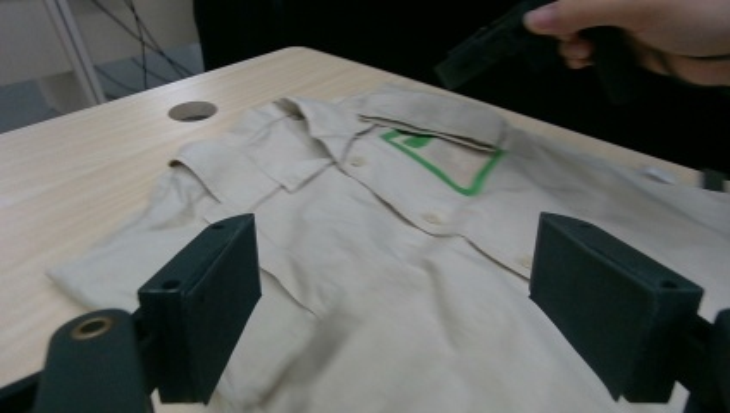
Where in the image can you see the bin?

This photo doesn't show any bin.

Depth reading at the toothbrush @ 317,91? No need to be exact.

This photo doesn't show any toothbrush.

